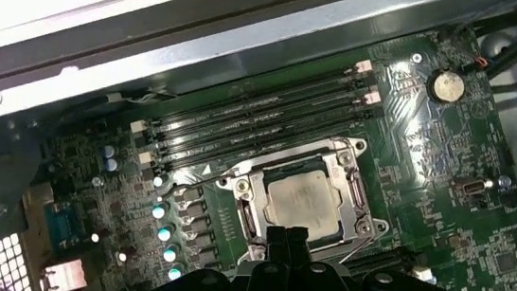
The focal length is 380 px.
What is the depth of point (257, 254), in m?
0.242
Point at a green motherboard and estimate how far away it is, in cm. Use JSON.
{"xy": [136, 174], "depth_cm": 25.1}
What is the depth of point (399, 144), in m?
0.250
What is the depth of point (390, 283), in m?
0.104
